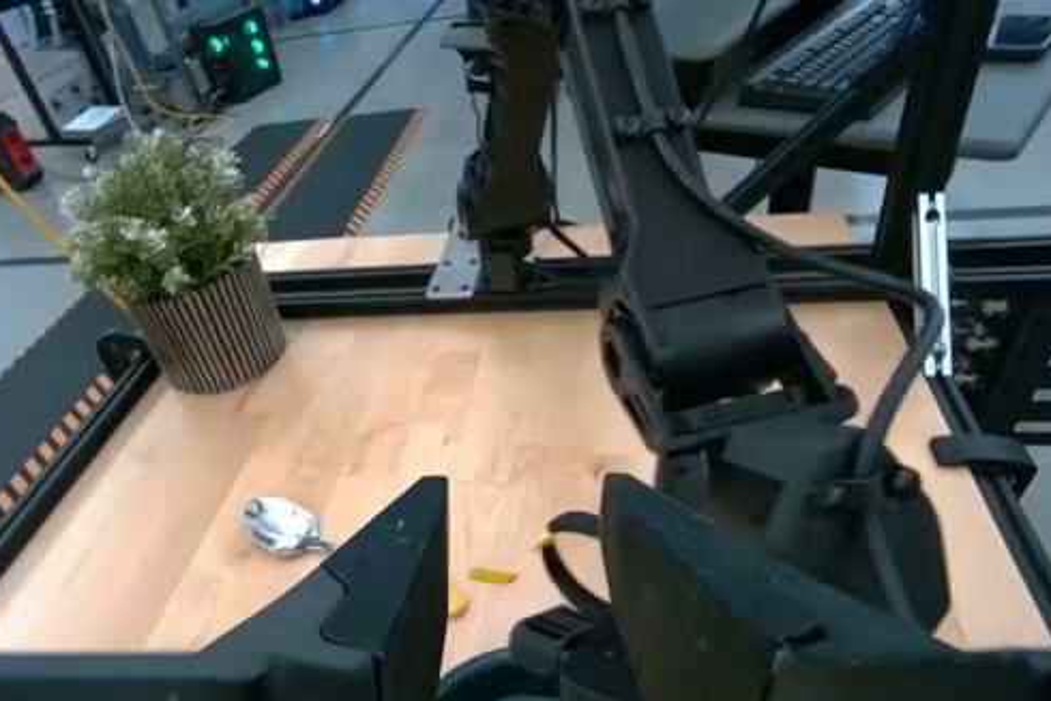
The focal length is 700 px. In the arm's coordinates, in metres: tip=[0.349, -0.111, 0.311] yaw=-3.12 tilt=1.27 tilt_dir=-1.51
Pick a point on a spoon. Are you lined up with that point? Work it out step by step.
Spoon: at (282, 526)
Going straight down, the gripper lands: below the picture
Error right in the picture ~ -0.185 m
Error up in the picture ~ 0.277 m
Picture right, in the arm's axes = (cos(yaw), sin(yaw)) = (cos(-3.12), sin(-3.12)) = (-1.000, -0.022)
Picture up, in the arm's axes = (-sin(yaw), cos(yaw)) = (0.022, -1.000)
Move = error right * picture right + error up * picture up = -0.185 * (-1.000, -0.022) + 0.277 * (0.022, -1.000) = (0.191, -0.273) m
New position = tip + move = (0.349, -0.111) + (0.191, -0.273) = (0.540, -0.384) m
Distance to move = sqrt(0.191**2 + (-0.273)**2) = 0.333 m
Lined up (within 0.02 m)? 0.333 >= 0.02, so no
